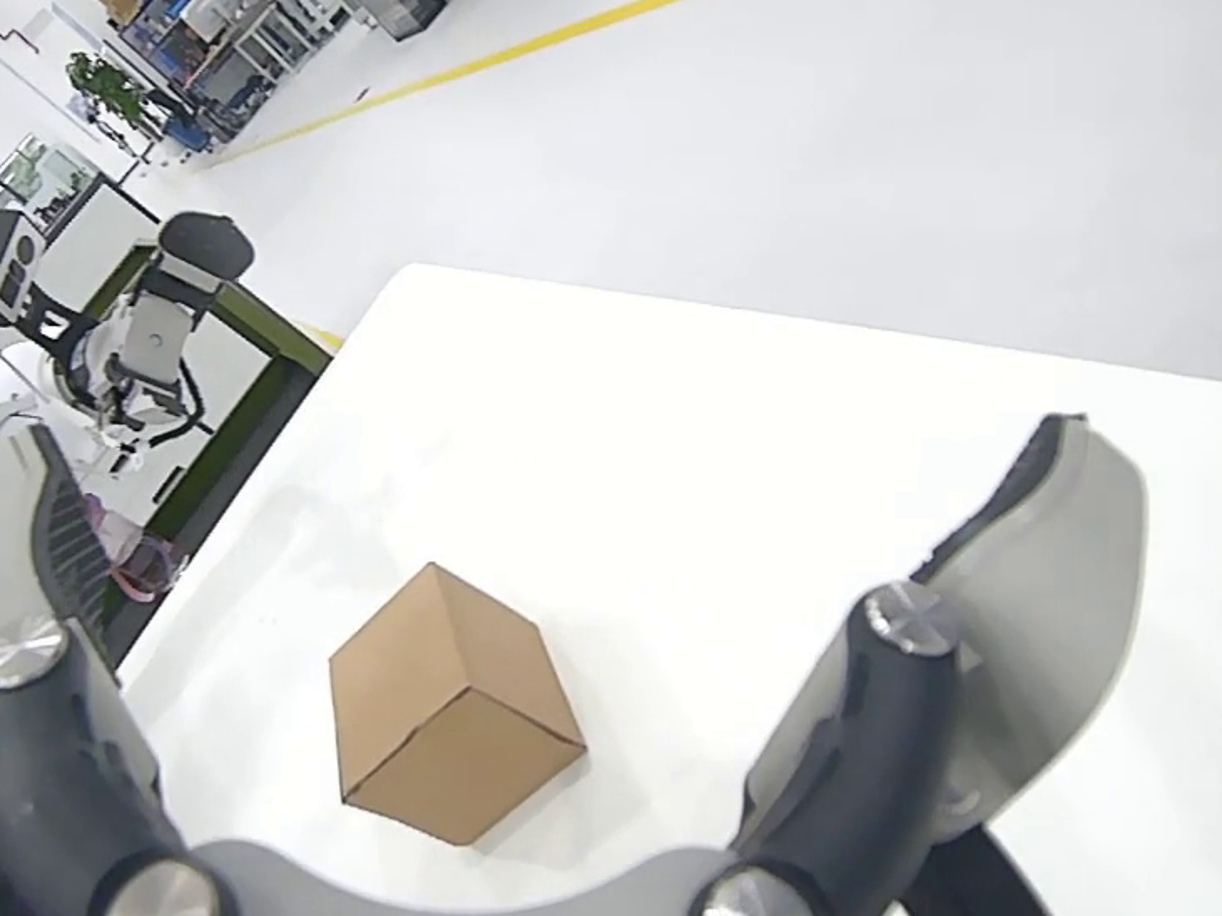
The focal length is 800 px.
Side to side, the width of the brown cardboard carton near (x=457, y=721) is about 0.121 meters.
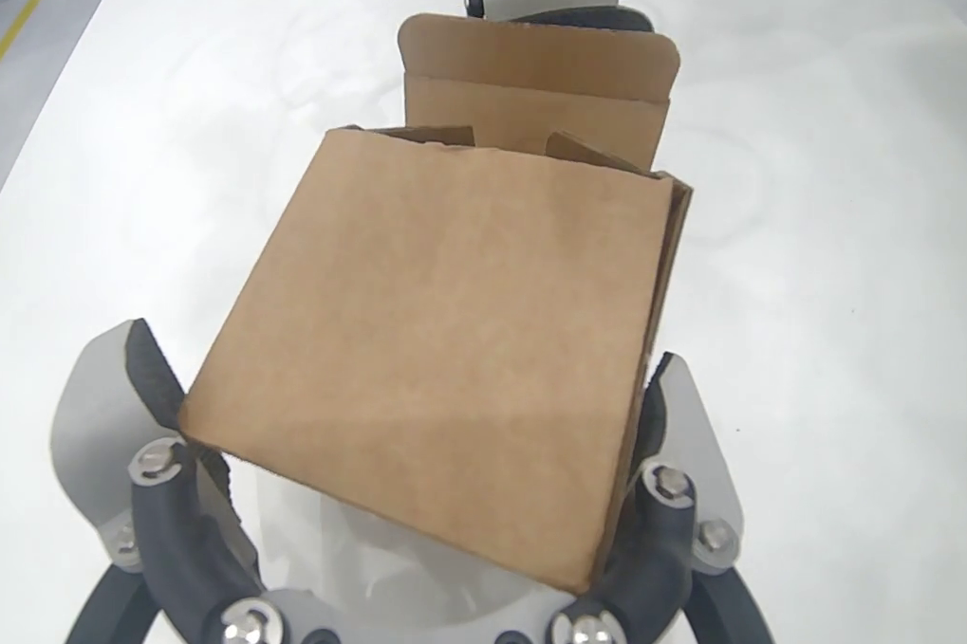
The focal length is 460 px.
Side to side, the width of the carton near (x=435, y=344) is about 0.080 meters.
